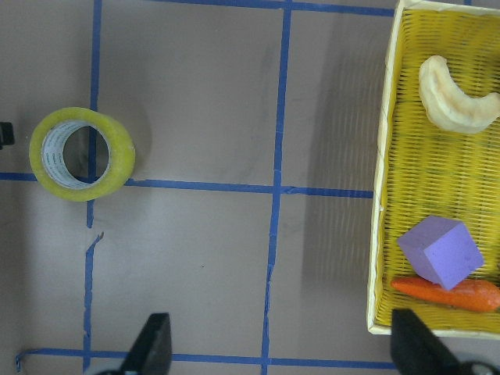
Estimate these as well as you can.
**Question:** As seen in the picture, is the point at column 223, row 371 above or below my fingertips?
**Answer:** below

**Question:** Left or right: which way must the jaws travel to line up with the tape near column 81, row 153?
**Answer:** left

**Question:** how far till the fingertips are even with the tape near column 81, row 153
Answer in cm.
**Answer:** 31.7cm

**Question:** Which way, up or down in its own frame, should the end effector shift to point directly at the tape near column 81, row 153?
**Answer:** up

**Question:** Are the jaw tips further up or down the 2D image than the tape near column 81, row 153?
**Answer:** down

